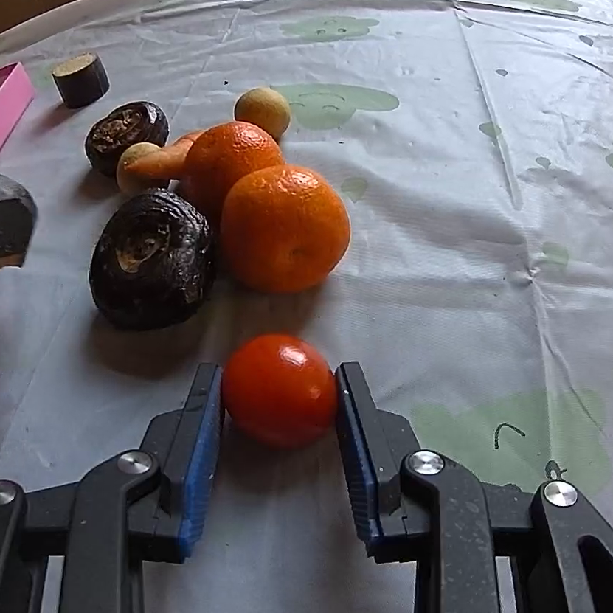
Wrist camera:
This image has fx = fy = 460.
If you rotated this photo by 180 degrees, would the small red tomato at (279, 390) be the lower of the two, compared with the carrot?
no
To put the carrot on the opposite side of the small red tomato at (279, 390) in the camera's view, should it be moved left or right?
right
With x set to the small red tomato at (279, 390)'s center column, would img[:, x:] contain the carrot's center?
no
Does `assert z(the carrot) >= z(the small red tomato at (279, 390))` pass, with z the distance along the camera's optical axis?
yes
